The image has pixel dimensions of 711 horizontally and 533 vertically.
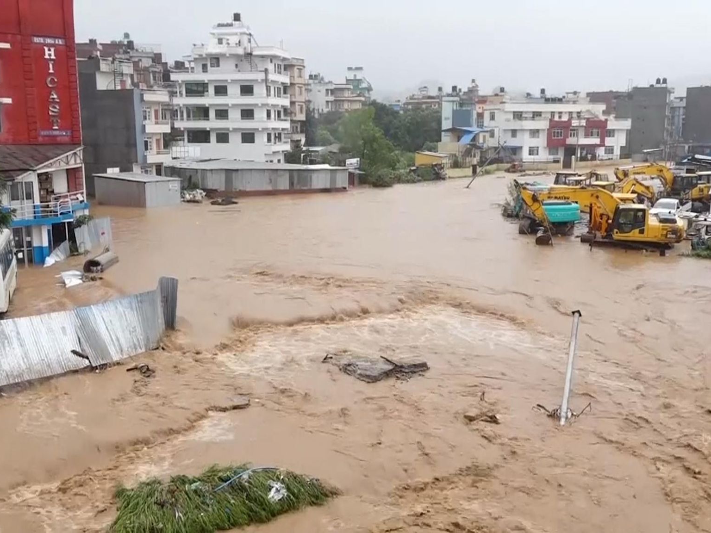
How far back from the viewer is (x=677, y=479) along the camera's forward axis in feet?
34.9

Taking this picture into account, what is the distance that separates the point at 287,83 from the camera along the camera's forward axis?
204 feet

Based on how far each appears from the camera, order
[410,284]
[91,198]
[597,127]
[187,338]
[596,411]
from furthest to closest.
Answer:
[597,127] > [91,198] > [410,284] > [187,338] > [596,411]

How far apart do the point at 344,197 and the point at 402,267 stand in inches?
896

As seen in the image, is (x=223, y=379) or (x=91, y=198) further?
(x=91, y=198)

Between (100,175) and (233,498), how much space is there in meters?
34.2

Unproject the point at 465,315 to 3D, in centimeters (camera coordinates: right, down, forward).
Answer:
(277, 124, 1943)

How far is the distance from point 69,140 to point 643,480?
2383 centimetres

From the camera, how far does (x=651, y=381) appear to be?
1473cm

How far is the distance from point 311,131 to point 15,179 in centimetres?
5663

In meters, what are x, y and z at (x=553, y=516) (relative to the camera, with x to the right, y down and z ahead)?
(2.48, 3.12, 9.67)

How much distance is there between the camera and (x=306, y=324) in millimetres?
18098

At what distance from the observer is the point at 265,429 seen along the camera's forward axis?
12.0 metres

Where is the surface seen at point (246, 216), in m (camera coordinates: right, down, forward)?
(-5.31, -2.46, 38.09)

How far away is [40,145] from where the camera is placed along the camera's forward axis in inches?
1080

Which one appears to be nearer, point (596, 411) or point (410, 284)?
point (596, 411)

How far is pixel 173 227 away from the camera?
33.4 metres

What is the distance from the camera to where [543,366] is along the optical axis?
50.5ft

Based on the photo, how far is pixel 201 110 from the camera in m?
58.4

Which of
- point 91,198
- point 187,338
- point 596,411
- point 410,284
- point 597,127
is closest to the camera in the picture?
point 596,411

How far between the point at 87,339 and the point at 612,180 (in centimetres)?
4444

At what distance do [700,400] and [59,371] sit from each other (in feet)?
37.1

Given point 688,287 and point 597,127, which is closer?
point 688,287
